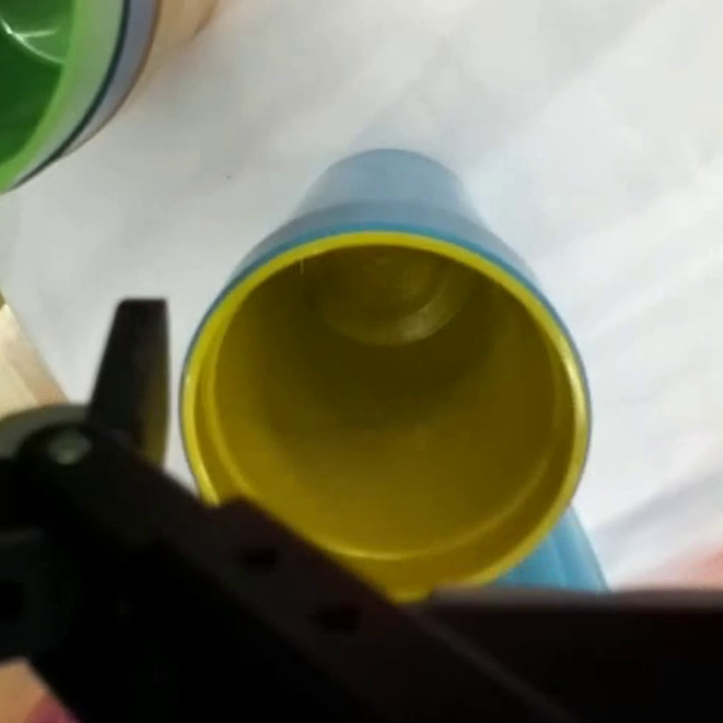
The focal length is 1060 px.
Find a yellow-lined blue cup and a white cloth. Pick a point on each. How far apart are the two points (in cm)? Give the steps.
Yellow-lined blue cup: pixel (382, 392), depth ≈ 33.1 cm
White cloth: pixel (550, 0), depth ≈ 35.0 cm
Offset in the image plane ≈ 13.9 cm
Depth offset = 35.0 - 33.1 = 1.9 cm
Distance = √(offset in the image plane² + depth offset²) = √(13.9² + 1.9²) = 14.0 cm
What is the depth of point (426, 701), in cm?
7.2
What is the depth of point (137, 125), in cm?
37.5
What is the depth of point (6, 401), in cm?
41.0
